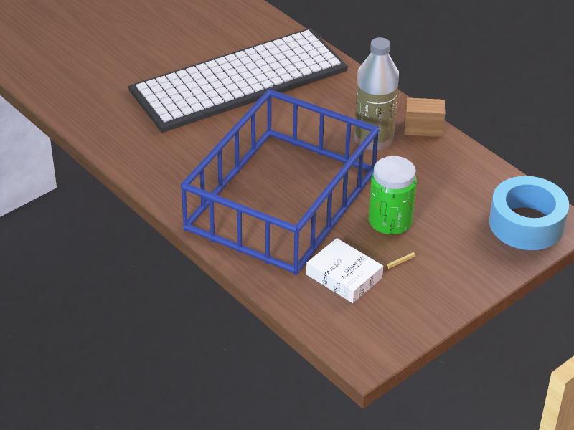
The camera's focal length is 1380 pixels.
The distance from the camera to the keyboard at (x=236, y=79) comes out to 2.35 m.
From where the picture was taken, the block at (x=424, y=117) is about 2.25 m away.
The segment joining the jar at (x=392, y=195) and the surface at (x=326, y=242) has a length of 0.13 m.
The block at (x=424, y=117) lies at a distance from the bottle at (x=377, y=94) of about 0.12 m.
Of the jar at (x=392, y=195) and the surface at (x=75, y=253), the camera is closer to the jar at (x=392, y=195).
